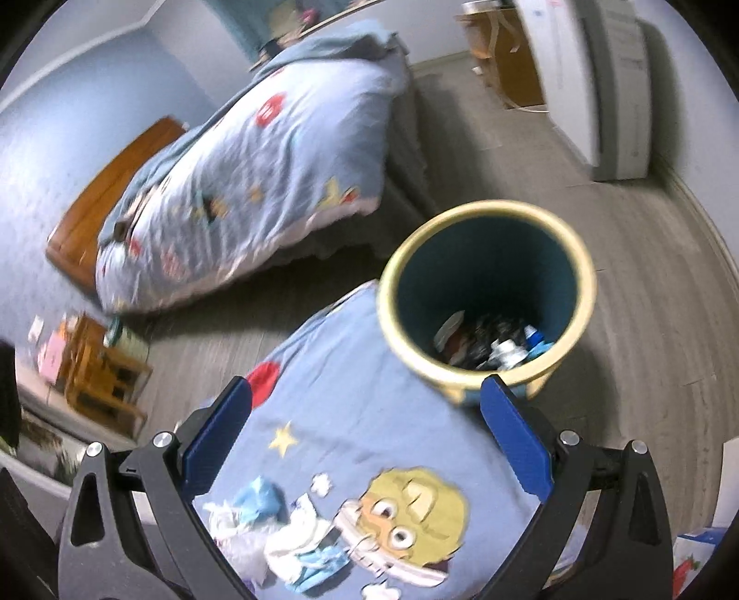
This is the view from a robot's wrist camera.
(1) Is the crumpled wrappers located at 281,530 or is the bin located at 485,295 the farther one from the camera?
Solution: the bin
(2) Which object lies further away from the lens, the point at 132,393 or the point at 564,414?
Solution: the point at 132,393
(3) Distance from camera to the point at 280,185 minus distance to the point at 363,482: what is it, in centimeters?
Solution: 19.1 cm
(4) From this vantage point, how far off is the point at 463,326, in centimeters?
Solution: 49.7 cm
